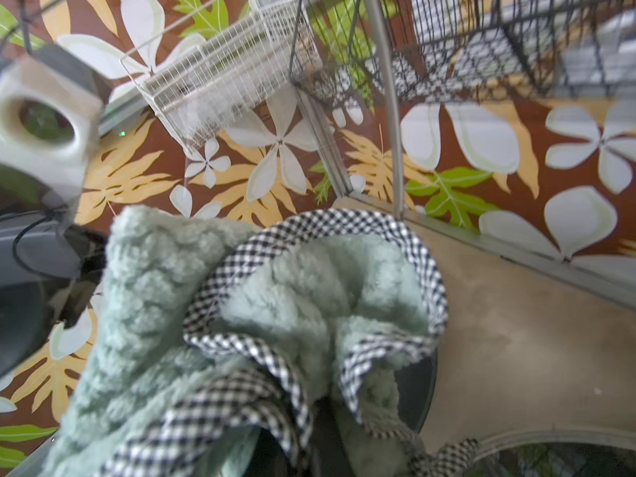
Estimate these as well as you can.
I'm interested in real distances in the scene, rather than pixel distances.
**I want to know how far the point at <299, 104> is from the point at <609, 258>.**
574 mm

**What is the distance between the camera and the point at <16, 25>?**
346 mm

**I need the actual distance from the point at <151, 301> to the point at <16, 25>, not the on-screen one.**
568 mm

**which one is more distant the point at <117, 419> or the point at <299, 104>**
The point at <299, 104>

